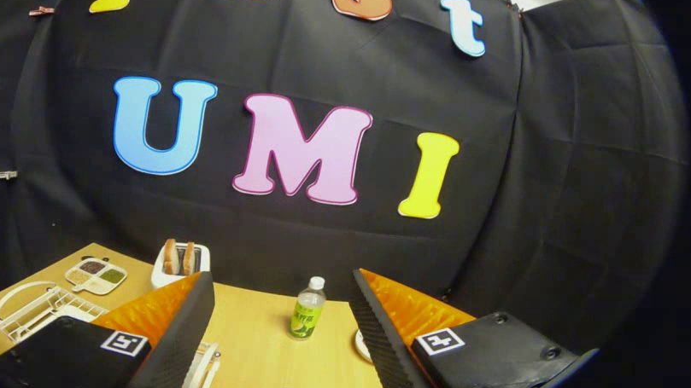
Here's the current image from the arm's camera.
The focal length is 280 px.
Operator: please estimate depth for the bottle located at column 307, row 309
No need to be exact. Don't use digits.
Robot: fifty-two centimetres
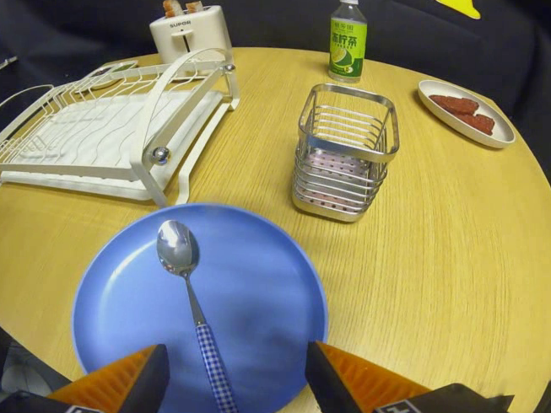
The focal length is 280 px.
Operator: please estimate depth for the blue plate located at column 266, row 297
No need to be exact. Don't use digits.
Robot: nineteen centimetres
